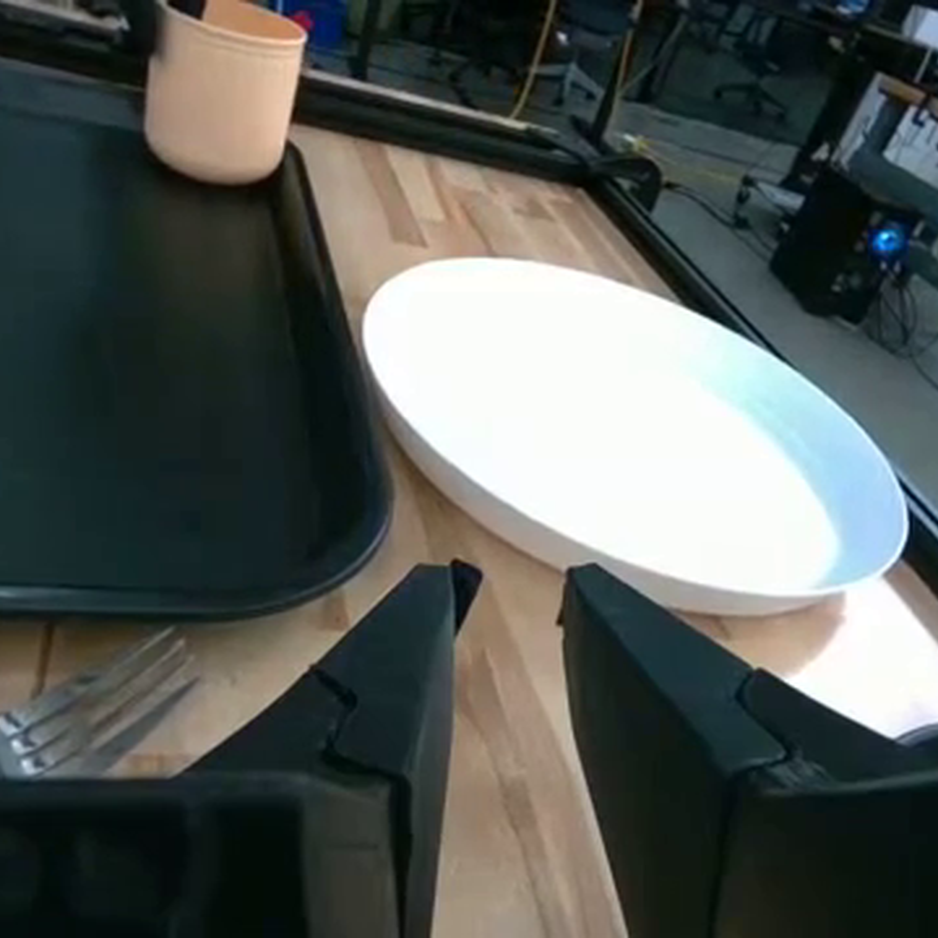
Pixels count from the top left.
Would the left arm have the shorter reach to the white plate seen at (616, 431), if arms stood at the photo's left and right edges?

No.

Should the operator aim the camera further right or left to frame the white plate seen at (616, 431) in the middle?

Right.

